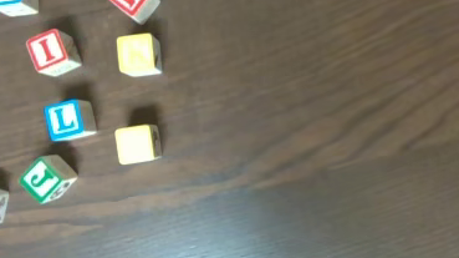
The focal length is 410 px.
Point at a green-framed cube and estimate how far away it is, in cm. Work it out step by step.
Location: (50, 177)
Opposite edges: (32, 195), (64, 162)
Span in pixels = √((64 - 32)² + (195 - 162)²) = 46 px
Actual span ≈ 3.8 cm
Depth = focal length · actual span / span in pixels = 410 · 3.8 / 46 = 33.9 cm
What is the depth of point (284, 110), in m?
0.372
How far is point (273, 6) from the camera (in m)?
0.371
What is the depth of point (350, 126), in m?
0.370
